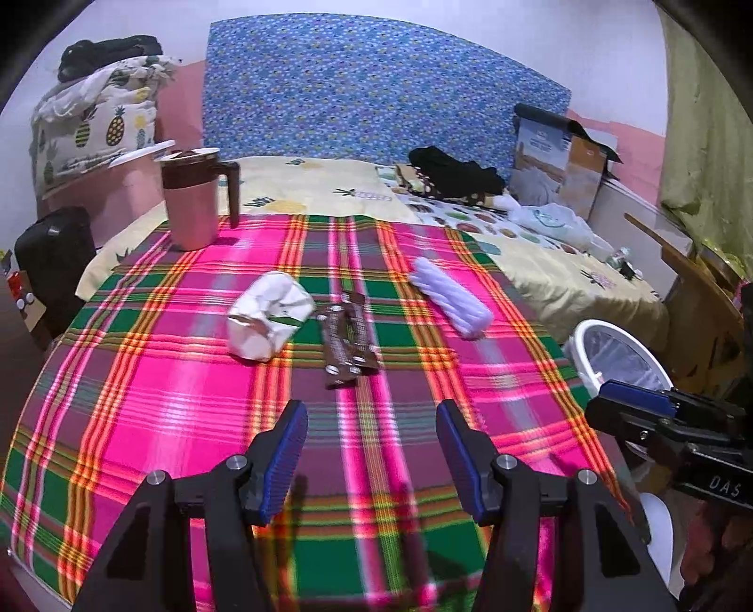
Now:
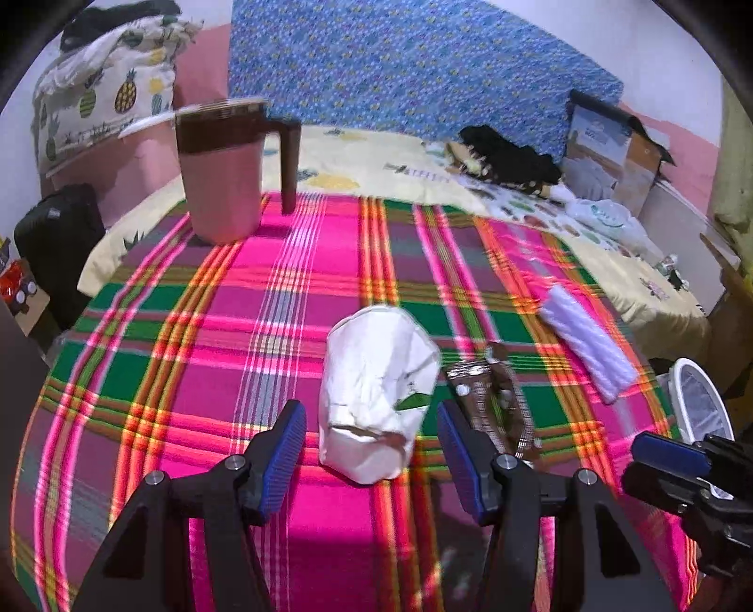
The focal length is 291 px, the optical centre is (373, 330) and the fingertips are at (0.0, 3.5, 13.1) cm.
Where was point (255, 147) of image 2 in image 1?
[212, 184]
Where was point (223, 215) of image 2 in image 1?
[191, 232]
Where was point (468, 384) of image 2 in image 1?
[326, 314]
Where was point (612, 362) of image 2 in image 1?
[464, 305]
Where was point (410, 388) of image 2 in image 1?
[283, 313]
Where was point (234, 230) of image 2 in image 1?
[199, 241]
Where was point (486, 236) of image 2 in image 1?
[384, 234]
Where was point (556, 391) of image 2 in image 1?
[410, 327]
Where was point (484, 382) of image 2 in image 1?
[338, 314]
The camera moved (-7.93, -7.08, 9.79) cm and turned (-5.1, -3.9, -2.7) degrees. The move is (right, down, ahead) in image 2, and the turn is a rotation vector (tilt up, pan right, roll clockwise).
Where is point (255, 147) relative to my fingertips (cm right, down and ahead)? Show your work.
Match in image 1: (212, 184)
Lens distortion: too large to triangulate
Depth by eye: about 19.1 cm
Right of the camera: about -9.8 cm
Down from the camera: about -15.2 cm
Offset = (right, down, depth) - fingertips = (-9.8, -15.2, 19.1) - (0.0, 3.5, 13.1) = (-9.8, -18.7, 6.0) cm
Would closing now pinch that exact spot? no
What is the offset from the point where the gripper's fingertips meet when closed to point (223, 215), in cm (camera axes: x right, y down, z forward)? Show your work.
Match in image 1: (191, 232)
Lens distortion: too large to triangulate
Depth by eye: about 22.0 cm
Right of the camera: about -13.4 cm
Down from the camera: about -10.2 cm
Offset = (right, down, depth) - fingertips = (-13.4, -10.2, 22.0) - (0.0, 3.5, 13.1) = (-13.4, -13.7, 8.9) cm
Would closing now pinch that exact spot? no
